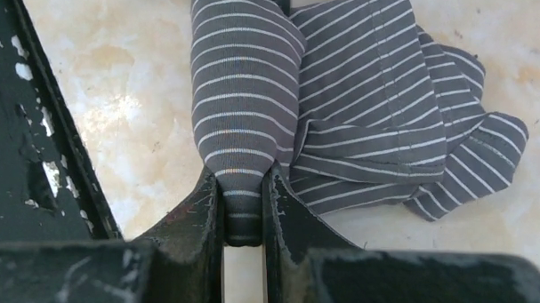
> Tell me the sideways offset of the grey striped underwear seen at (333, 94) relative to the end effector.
Roughly 3.6 centimetres to the right.
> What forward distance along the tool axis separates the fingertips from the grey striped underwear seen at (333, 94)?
Still 3.4 centimetres.
